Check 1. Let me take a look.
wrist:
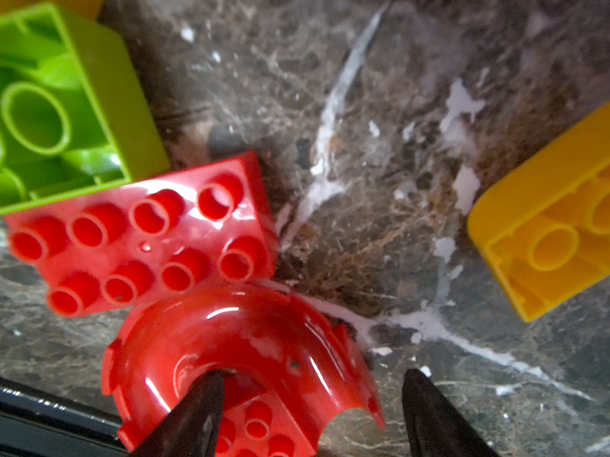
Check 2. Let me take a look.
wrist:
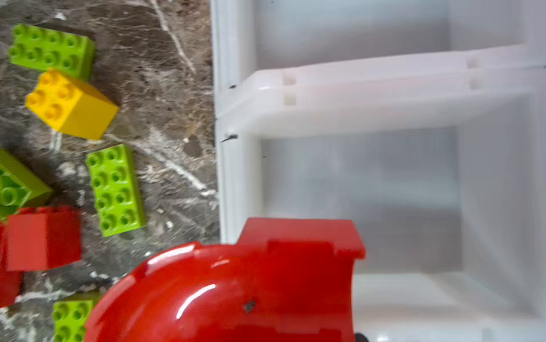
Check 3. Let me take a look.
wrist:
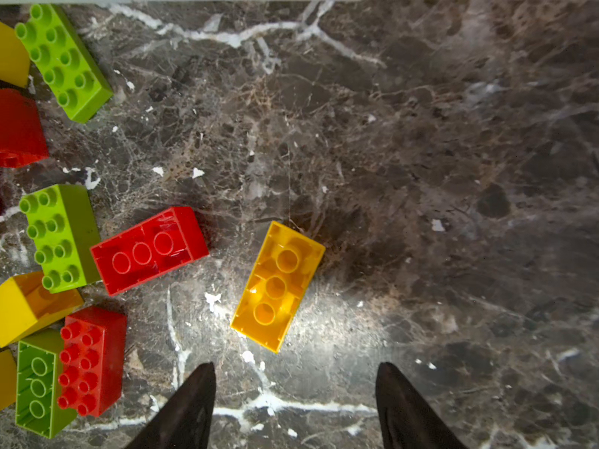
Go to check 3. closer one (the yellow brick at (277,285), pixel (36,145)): the yellow brick at (277,285)
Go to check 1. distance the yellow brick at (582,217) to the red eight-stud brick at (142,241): 11.7 cm
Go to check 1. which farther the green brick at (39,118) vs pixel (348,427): pixel (348,427)
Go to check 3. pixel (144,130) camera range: 16.6 cm
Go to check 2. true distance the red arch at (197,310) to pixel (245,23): 18.0 cm
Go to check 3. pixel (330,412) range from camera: 16.2 cm
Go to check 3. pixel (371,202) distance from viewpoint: 14.9 cm
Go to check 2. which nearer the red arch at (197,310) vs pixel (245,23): the red arch at (197,310)
